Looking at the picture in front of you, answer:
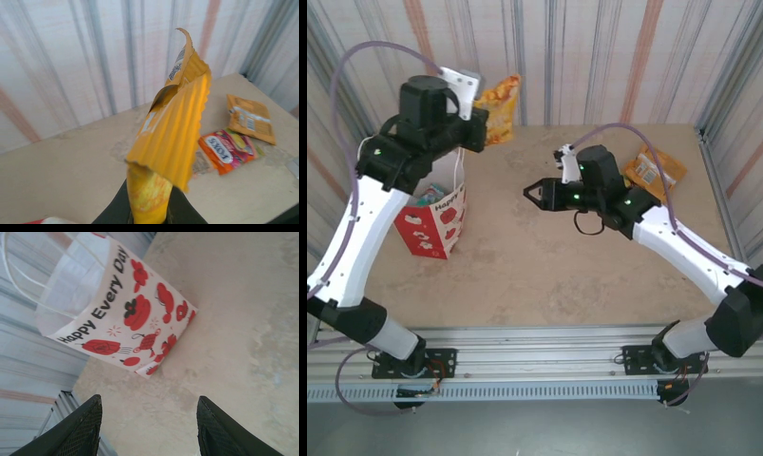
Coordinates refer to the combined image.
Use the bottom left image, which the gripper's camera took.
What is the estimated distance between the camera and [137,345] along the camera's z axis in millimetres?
329

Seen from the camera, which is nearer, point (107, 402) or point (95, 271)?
point (95, 271)

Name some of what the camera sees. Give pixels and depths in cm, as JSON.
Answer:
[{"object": "bag", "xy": [117, 320], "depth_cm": 26.5}]

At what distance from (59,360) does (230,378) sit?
58.7 cm

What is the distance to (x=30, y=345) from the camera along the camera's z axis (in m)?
0.600

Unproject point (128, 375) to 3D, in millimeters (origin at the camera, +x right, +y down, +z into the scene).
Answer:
(-55, 89, 504)

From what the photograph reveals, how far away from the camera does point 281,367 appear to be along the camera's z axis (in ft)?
0.943

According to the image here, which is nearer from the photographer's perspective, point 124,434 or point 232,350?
point 232,350

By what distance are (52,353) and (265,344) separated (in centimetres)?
64.1

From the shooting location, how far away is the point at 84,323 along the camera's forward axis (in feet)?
0.797

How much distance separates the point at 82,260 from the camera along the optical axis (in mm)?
372

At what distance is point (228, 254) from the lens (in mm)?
436

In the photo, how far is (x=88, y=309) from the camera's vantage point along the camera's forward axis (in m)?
0.228

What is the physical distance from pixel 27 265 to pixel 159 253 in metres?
0.410

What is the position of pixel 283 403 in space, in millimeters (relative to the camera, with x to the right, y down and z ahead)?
(200, 90, 270)

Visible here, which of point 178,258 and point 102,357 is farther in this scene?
point 178,258

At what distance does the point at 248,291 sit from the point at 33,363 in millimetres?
670

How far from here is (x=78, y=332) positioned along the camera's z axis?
0.830ft
